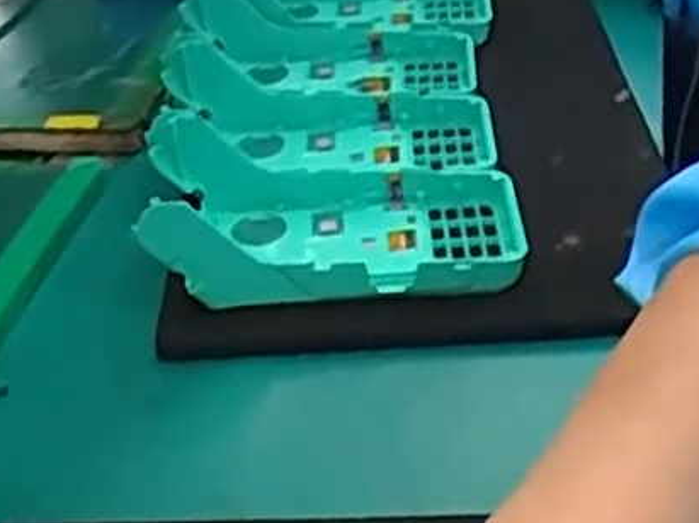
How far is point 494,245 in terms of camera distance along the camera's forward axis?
532mm

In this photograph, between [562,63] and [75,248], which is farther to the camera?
[562,63]

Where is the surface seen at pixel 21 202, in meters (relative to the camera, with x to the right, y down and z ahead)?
(-0.172, -0.031, 0.584)

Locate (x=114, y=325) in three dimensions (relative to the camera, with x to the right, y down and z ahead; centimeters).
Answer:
(-11.1, 3.0, 52.7)

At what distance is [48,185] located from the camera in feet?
1.928

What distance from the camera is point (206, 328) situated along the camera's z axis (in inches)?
19.62

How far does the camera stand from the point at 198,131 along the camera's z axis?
0.533 metres

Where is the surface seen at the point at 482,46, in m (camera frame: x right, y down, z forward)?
(0.079, -0.129, 0.673)

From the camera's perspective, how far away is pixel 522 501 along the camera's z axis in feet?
0.946

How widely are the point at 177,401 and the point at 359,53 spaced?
27.8cm

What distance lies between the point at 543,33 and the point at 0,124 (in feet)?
1.090

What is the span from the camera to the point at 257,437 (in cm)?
46.6

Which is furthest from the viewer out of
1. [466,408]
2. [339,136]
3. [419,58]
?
[419,58]

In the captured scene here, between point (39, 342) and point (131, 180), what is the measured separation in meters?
0.128

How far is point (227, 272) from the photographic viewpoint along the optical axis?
49.2cm

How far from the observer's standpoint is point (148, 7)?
2.493 ft

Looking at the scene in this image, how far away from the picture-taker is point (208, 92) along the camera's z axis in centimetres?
60.7

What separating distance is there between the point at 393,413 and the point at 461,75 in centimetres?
26.3

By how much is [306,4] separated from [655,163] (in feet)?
0.849

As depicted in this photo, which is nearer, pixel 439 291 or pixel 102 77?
pixel 439 291

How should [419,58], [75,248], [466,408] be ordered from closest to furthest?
1. [466,408]
2. [75,248]
3. [419,58]

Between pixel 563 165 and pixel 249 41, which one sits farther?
pixel 249 41
